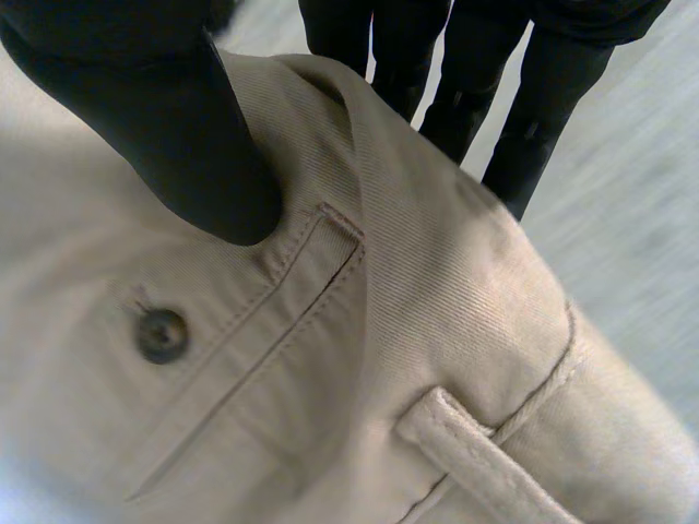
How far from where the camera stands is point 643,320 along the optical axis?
48.9 cm

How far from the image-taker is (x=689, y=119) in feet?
1.594

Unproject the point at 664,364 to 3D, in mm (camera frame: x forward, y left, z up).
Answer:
(476, -356, -118)

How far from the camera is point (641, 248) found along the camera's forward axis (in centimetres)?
49.7

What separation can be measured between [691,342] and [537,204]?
22.5cm

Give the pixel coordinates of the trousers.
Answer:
(437, 296)

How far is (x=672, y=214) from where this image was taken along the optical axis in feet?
1.594

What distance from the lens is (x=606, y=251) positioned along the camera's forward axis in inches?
20.17

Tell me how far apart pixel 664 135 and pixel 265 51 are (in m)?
0.625

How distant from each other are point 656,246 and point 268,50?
672mm

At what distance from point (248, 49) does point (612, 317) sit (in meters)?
0.728

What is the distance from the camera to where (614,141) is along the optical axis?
1.700ft

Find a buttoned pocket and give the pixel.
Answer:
(162, 335)

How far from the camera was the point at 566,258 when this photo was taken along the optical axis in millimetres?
531

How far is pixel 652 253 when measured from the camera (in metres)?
0.491

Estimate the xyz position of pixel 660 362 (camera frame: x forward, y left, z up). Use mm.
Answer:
(478, -353, -117)
